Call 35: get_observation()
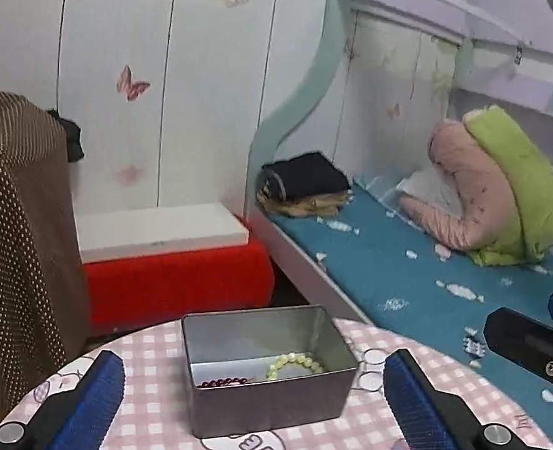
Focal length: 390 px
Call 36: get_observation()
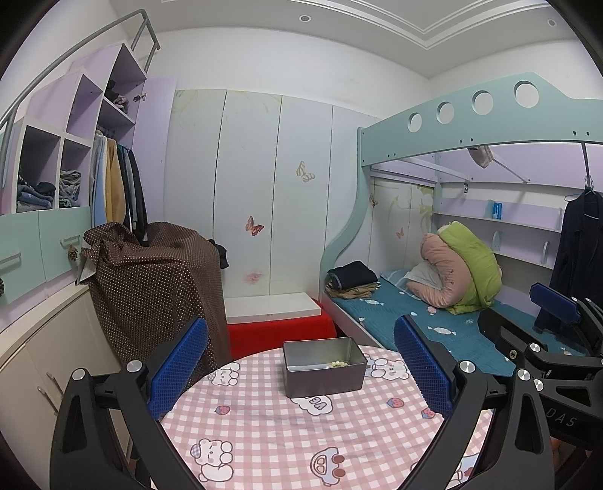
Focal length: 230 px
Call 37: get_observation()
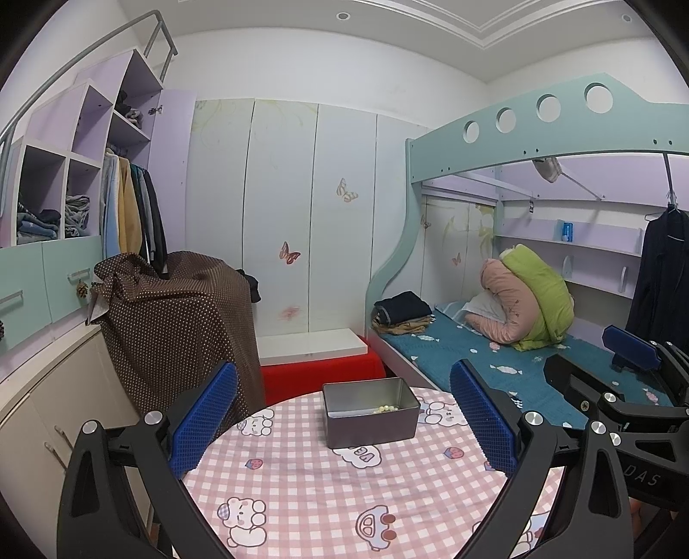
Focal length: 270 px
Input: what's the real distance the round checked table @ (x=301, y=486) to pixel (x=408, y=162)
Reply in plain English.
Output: About 1.83 meters apart.
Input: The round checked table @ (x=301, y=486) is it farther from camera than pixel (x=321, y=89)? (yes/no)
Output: no
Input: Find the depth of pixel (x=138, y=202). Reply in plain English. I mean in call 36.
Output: The camera is 1.09 meters from pixel (x=138, y=202).
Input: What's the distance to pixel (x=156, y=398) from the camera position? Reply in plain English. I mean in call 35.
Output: It's roughly 0.33 meters from the lens.
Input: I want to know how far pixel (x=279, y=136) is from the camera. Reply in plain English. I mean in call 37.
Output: Roughly 1.39 meters from the viewpoint.
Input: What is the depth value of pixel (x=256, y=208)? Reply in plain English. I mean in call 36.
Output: Close to 1.55 meters.
